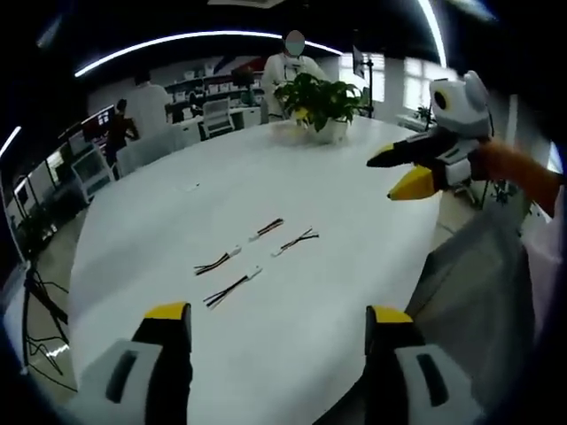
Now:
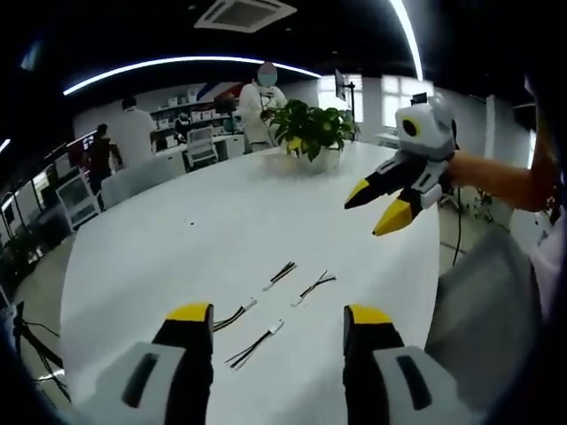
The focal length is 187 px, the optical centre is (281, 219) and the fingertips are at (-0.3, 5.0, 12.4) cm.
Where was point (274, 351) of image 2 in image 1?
[249, 294]
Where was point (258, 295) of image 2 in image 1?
[243, 244]
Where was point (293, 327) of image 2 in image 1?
[271, 274]
